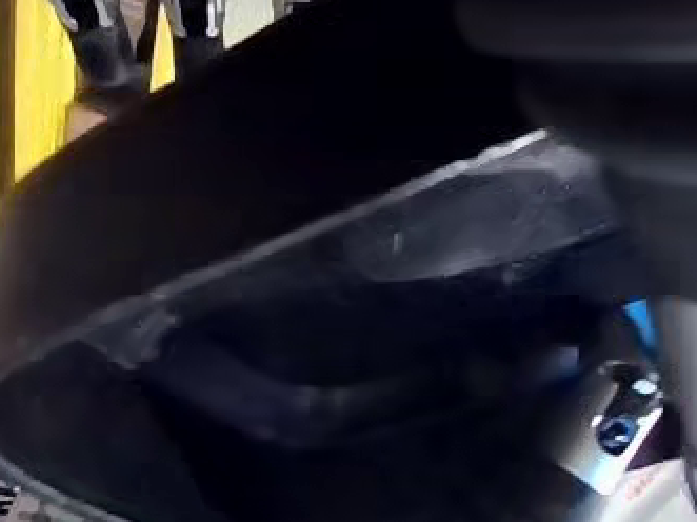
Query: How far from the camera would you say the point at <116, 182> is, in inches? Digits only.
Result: 3.7
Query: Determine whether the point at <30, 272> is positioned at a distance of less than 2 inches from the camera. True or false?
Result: false
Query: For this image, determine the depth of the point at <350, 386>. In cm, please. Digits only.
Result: 25.5
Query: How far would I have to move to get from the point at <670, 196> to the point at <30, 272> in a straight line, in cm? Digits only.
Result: 8.4
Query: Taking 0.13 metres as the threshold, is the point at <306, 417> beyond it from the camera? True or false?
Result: true
